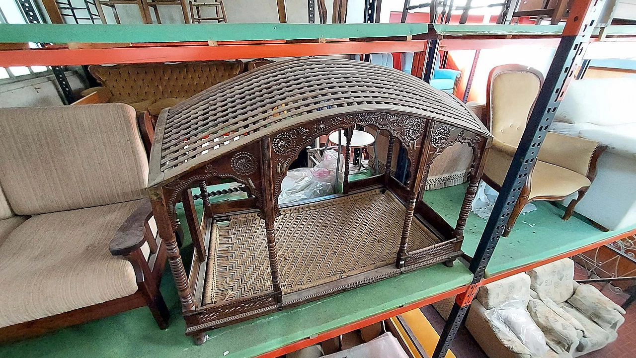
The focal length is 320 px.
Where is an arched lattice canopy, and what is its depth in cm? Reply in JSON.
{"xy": [289, 109], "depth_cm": 102.5}
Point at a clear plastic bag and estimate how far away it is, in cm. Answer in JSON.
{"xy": [519, 325], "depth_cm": 242.4}
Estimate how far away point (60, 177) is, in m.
1.374
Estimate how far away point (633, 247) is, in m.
2.763
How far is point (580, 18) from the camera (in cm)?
108.8
